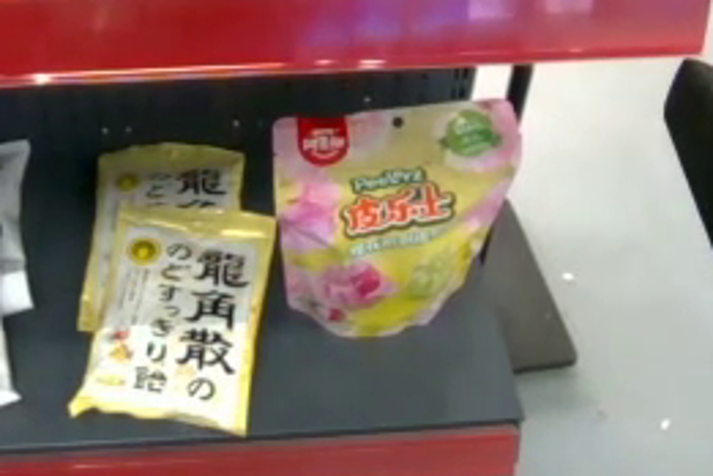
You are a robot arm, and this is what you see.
open gripper how much for the yellow packet at (176,340), in cm? Roughly is fine. Return JSON.
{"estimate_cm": 12}
the depth at the yellow packet at (176,340), in cm? Roughly is fine. Return JSON.
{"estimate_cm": 71}
